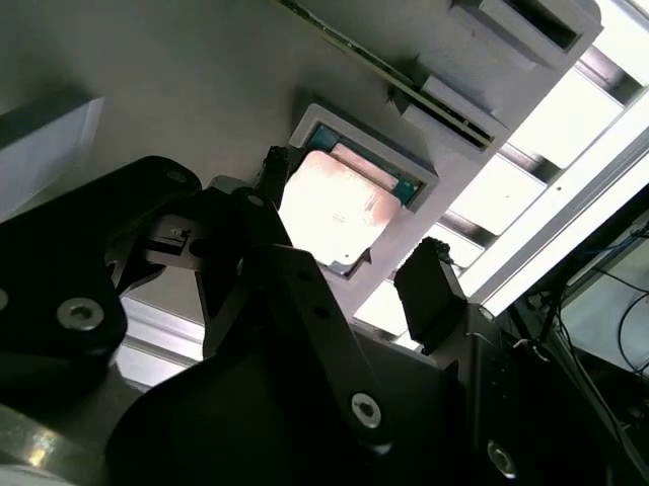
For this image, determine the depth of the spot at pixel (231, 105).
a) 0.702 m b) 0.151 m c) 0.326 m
b) 0.151 m
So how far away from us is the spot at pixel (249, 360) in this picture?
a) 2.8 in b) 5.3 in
a) 2.8 in
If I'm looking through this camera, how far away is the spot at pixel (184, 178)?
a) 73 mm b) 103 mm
b) 103 mm
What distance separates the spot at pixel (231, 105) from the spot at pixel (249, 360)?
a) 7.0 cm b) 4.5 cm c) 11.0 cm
c) 11.0 cm
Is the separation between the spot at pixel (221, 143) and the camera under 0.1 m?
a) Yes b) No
b) No
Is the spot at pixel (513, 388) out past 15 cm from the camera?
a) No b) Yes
a) No
